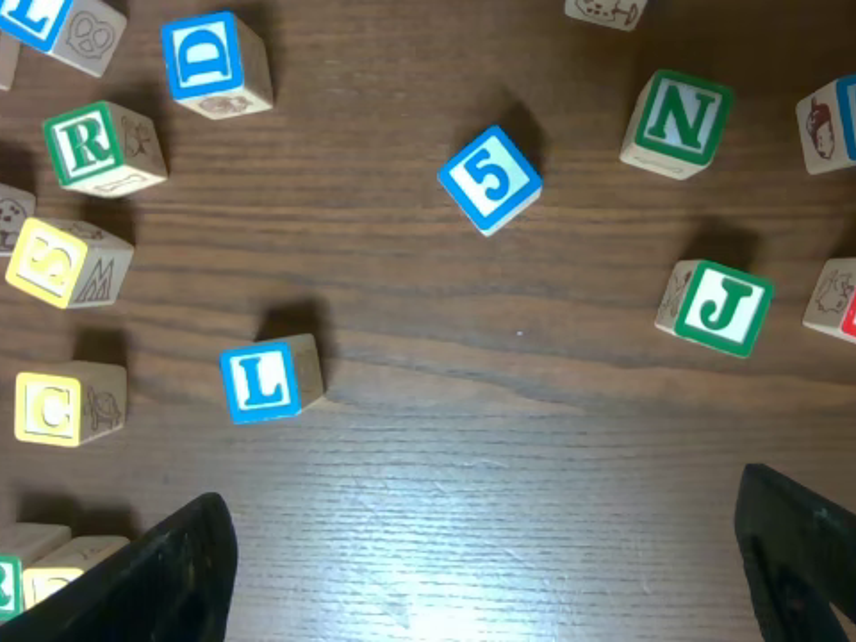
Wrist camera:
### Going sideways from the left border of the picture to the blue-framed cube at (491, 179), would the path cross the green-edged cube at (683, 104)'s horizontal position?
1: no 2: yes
1

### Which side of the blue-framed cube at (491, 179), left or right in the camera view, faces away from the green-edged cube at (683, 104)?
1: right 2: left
2

